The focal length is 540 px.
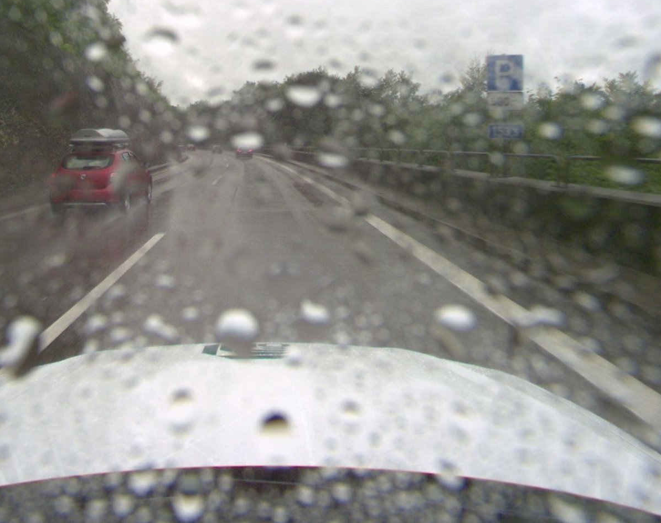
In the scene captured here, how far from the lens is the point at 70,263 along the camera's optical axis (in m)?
9.99

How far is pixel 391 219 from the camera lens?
35.4 ft

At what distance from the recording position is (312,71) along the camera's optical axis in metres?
72.5

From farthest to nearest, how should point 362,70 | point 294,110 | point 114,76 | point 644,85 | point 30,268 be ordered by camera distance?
point 294,110, point 644,85, point 362,70, point 114,76, point 30,268

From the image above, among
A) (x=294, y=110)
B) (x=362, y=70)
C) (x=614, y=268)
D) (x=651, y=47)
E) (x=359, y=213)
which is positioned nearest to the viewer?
(x=614, y=268)

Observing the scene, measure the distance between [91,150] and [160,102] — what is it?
159ft

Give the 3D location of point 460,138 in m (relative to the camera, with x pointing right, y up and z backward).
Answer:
(2.16, 2.11, -9.45)

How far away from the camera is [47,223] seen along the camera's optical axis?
965 cm

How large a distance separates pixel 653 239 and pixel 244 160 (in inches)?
2077

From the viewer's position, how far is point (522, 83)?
29.9ft

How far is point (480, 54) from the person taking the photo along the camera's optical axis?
27.0ft

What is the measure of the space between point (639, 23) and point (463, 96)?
2665 mm

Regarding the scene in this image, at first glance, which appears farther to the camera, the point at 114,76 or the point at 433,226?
the point at 114,76

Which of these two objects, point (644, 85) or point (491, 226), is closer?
point (491, 226)

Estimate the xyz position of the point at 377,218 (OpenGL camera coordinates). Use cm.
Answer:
(84, 88, -1088)

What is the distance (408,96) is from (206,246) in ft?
14.1

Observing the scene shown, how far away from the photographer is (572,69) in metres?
8.82

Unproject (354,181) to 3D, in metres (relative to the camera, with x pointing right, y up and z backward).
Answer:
(0.72, 2.68, -18.31)

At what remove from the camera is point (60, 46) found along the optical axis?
957 inches

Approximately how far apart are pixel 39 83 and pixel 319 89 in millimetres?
57805

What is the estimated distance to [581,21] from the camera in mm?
8570

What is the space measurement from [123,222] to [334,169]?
1570 cm

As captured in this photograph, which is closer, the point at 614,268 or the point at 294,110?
the point at 614,268
